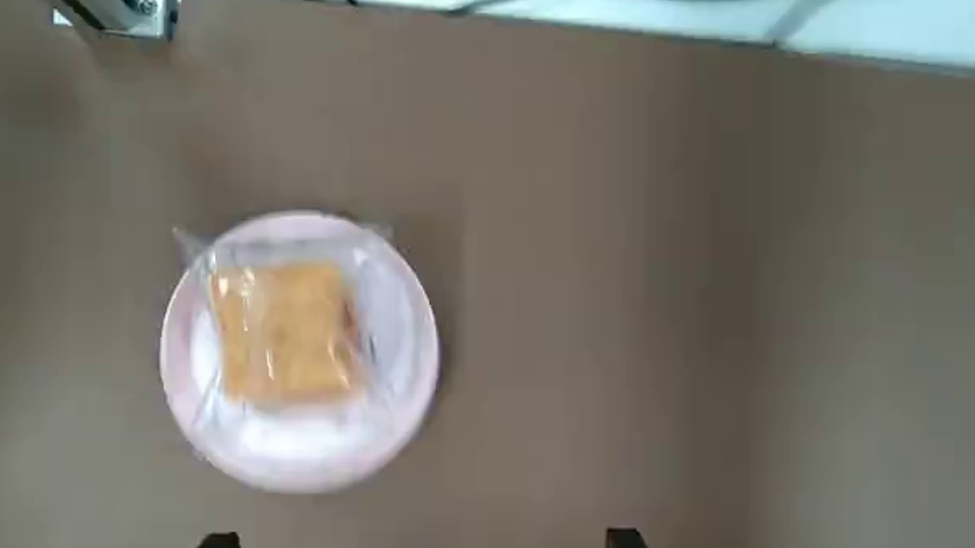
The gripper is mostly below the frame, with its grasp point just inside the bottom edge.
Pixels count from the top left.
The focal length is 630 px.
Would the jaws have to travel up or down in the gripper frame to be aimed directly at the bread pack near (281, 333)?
up
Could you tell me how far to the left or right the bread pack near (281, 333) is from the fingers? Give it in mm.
94 left
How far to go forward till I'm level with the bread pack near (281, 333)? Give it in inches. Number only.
7.7
